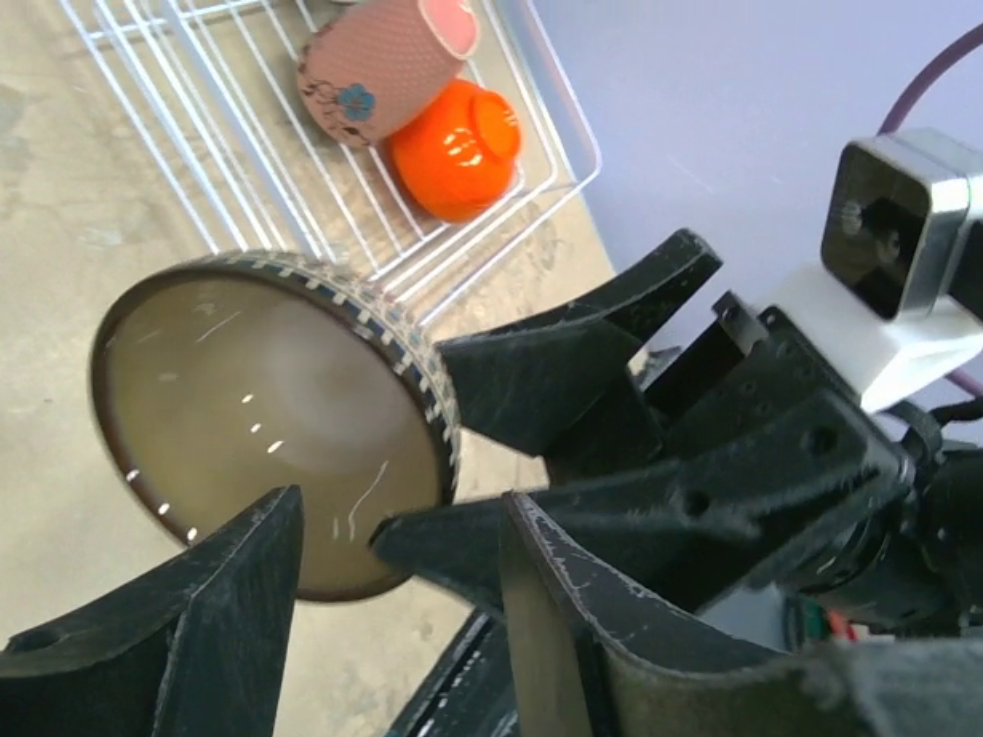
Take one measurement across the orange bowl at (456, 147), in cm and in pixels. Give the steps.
True size ≈ 9.8 cm
Edges: (412, 197), (510, 109)
Apparent size = √((510 − 412)² + (197 − 109)²) = 132 px
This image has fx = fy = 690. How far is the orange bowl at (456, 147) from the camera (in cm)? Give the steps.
Depth = focal length × true size / apparent size = 690 × 9.8 / 132 = 51.2 cm
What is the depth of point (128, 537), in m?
0.360
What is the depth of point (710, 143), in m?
0.700
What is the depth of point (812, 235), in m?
0.691
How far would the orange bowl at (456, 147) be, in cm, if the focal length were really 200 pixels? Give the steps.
Depth = focal length × true size / apparent size = 200 × 9.8 / 132 = 14.8 cm
